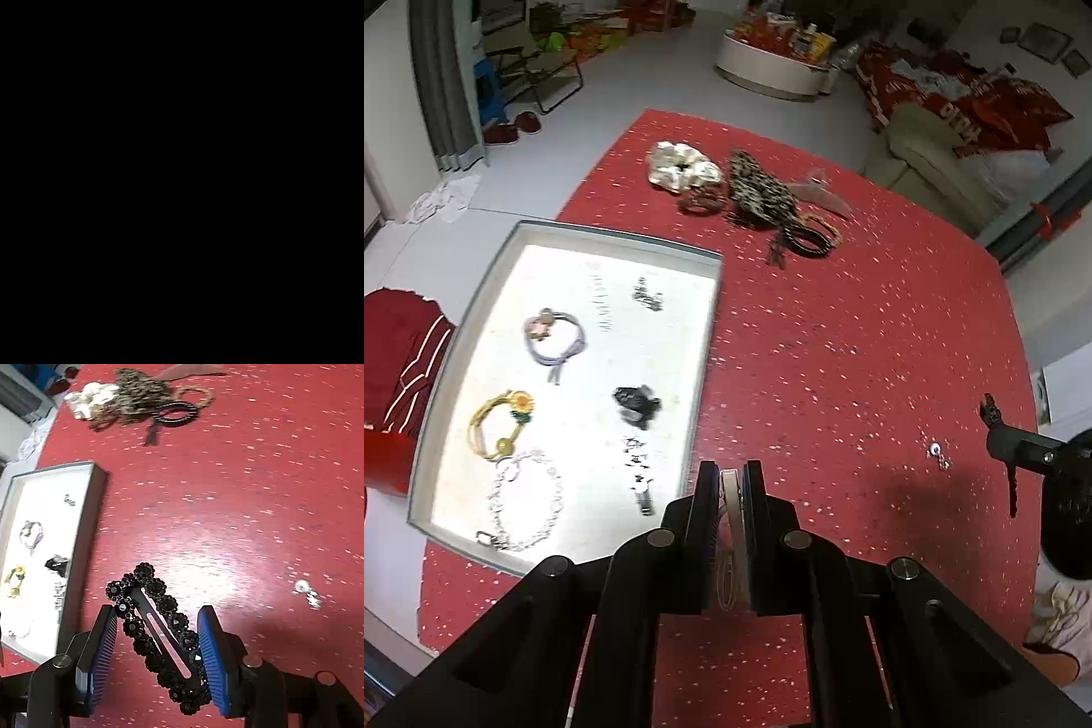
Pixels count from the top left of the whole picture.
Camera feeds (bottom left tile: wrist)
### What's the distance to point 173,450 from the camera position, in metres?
0.328 metres.

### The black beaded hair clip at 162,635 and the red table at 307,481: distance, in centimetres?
24.3 centimetres.

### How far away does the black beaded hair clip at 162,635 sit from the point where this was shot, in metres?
0.120 metres.

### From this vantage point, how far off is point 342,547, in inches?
9.3 inches.

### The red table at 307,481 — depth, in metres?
0.264 metres.

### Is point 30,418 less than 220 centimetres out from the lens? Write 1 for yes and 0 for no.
1

